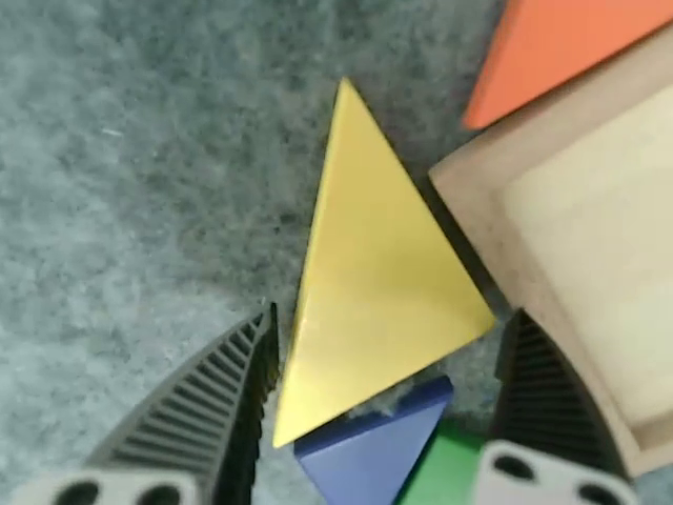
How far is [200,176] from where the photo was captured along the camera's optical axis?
0.363 feet

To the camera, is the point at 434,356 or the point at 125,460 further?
the point at 434,356

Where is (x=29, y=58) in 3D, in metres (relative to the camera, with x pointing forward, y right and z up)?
(0.099, -0.064, 0.041)

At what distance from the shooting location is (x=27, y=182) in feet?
0.360

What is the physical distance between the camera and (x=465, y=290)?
119 millimetres

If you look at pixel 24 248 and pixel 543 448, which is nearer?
pixel 543 448

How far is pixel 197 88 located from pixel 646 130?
9.9 cm

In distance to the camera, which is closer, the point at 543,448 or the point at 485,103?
the point at 543,448

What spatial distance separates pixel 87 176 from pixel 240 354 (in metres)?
0.054

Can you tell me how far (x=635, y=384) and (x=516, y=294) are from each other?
0.054 m

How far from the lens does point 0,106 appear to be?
0.103 metres

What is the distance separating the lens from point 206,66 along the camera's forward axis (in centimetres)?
10.1

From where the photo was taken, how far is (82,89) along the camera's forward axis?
102 millimetres

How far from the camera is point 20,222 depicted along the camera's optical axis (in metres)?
0.113

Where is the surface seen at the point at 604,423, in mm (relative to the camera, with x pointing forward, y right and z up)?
(84, 47, -29)

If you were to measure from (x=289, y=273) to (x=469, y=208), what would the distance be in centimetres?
4.8

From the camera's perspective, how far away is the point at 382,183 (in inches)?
4.22

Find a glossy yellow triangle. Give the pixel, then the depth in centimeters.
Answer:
(373, 285), 11.7 centimeters
